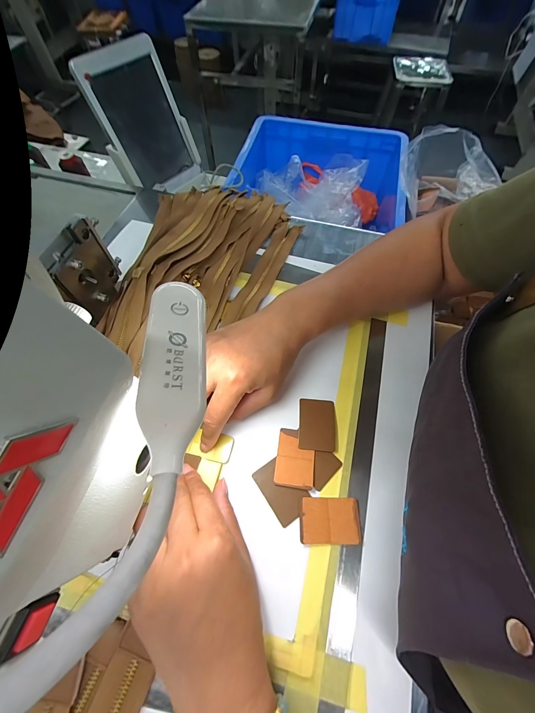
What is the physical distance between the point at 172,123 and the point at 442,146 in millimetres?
510

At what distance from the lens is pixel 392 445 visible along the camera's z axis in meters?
0.280

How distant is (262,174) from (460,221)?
0.568 meters

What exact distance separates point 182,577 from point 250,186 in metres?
0.708

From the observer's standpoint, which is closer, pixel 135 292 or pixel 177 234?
pixel 135 292

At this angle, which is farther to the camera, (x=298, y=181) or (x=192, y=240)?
(x=298, y=181)

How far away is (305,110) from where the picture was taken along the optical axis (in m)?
2.167

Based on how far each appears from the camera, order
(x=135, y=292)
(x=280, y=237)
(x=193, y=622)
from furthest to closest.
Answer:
1. (x=280, y=237)
2. (x=135, y=292)
3. (x=193, y=622)

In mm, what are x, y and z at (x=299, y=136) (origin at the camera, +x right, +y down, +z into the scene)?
(80, -547, 715)

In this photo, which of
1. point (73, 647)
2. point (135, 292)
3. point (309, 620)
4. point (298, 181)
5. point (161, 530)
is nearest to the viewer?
point (73, 647)

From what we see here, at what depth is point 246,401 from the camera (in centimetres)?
26.2

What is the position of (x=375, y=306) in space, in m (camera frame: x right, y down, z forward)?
(0.119, -0.056, 0.317)

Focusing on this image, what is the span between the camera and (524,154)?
1.803 m

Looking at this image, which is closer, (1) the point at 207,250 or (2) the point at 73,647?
(2) the point at 73,647

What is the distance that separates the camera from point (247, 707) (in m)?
0.161

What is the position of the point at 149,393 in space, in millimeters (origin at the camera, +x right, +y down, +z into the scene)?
(-50, 16, 121)

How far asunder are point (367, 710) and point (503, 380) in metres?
0.244

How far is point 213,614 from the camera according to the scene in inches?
6.69

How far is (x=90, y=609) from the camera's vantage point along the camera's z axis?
0.069m

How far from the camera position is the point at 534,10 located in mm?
1612

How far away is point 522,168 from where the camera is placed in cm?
184.4

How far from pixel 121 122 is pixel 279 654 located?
2.394 feet

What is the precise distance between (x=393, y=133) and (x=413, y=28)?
6.909ft
